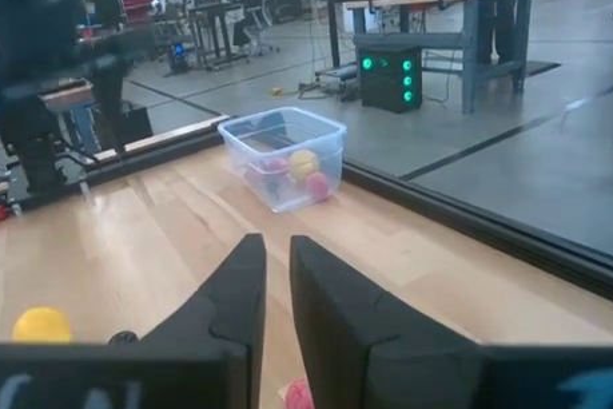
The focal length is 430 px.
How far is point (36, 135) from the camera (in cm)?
66.8
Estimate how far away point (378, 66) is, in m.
3.41
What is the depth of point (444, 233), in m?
0.45
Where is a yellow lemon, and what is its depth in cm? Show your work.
Position in the image: (43, 328)
Edge pixels: (15, 325), (68, 325)
Size in pixels = 68 - 15 = 53 px
Actual size: about 4.4 cm
Depth = focal length * actual size / size in pixels = 430 * 4.4 / 53 = 35.7 cm
